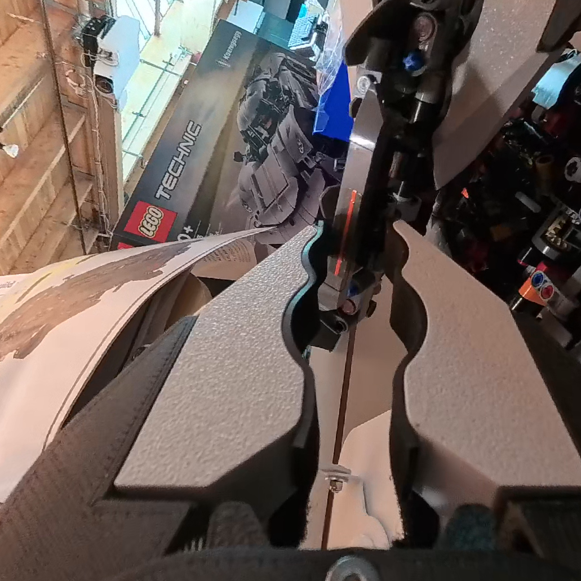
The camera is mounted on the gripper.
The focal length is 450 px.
From the viewpoint of this shot, is the spot at pixel 437,82 under 0.3 metres away? Answer yes or no.
yes
From the viewpoint of this shot, is the spot at pixel 181,504 under 0.03 metres away? Answer yes or no.
no
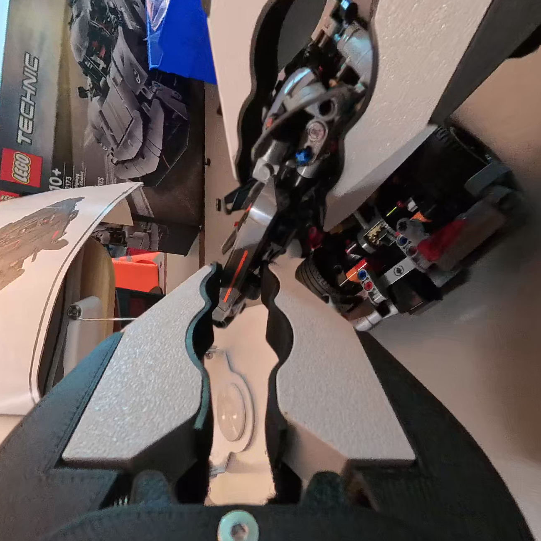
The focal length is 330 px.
From the viewpoint of this shot, is the spot at pixel 489,243 under 0.4 metres away? Answer yes or no.
yes
From the viewpoint of this shot, is the spot at pixel 285,206 under 0.2 metres away? Answer yes or no.
yes
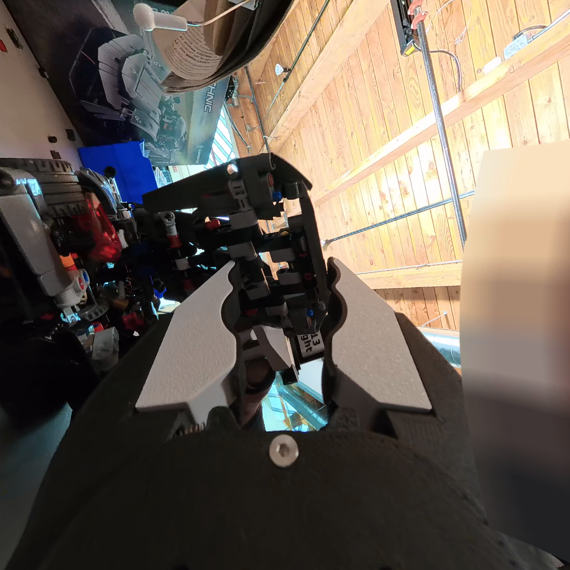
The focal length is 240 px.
From the viewpoint of this shot, is the spot at pixel 220,238 under 0.3 metres away? Answer yes or no.
yes
From the viewpoint of this shot, is the spot at pixel 450,401 under 0.1 metres away? Answer yes or no.
yes
